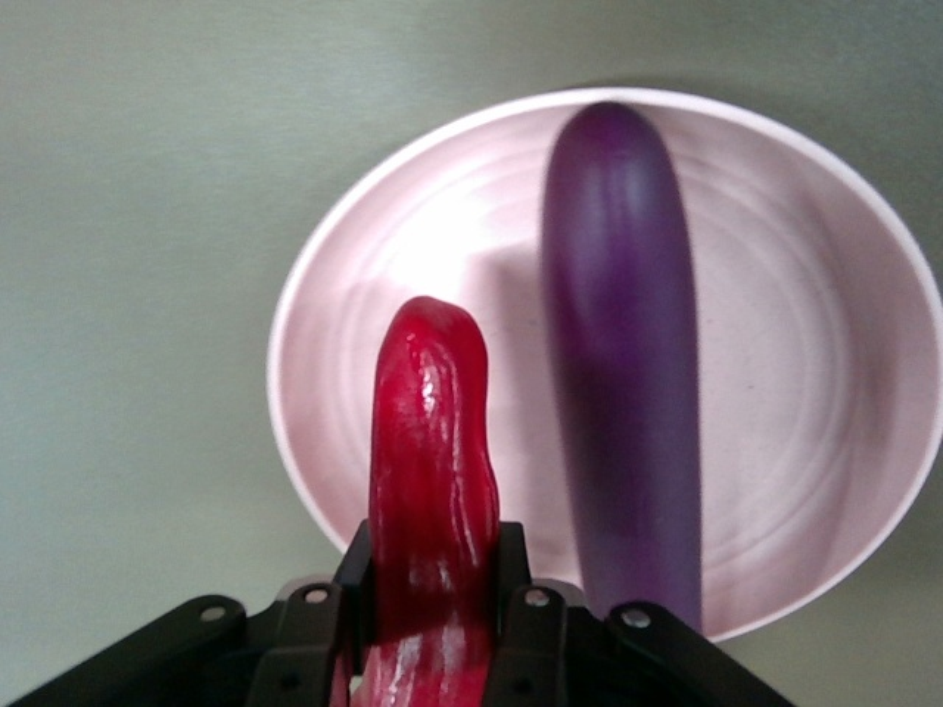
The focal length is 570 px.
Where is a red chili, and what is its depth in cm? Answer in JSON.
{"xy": [430, 485], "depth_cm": 12.3}
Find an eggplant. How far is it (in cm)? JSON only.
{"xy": [621, 370], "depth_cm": 14.4}
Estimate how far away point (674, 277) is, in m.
0.14
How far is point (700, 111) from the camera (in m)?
0.13
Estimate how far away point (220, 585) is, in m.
0.27
